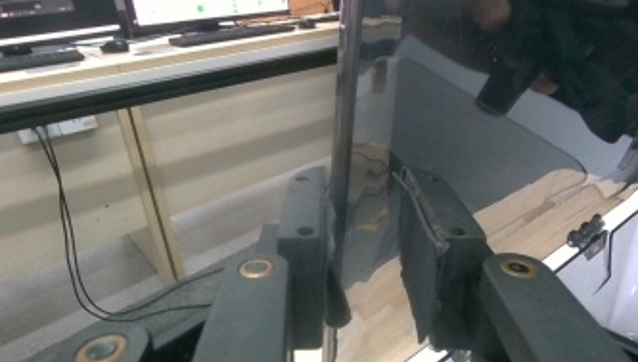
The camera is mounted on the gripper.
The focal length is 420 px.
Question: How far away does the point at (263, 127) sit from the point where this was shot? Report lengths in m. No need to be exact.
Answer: I'd say 1.44 metres.

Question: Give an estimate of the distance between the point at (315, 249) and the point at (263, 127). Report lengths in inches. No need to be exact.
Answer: ~55 inches

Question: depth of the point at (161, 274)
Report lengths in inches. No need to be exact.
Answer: Approximately 56 inches.

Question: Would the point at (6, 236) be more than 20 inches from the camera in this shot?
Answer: Yes.

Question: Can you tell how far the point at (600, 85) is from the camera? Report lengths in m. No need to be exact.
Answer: Estimated at 0.19 metres.

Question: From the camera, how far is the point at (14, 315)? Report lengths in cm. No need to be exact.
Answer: The depth is 134 centimetres.

